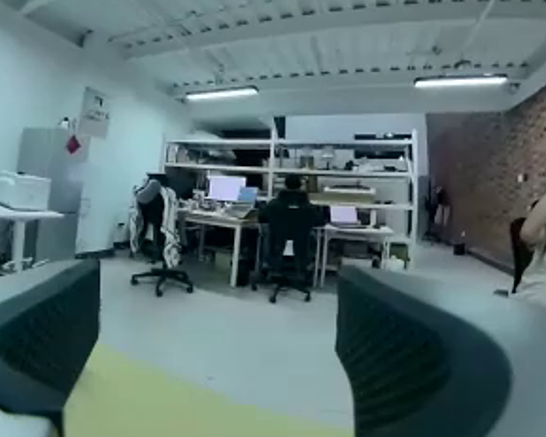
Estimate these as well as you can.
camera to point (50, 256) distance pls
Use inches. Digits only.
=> 91.5
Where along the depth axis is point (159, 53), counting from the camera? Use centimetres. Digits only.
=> 292.8
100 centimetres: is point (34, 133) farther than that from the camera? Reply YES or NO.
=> YES
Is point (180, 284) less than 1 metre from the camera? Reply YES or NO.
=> NO
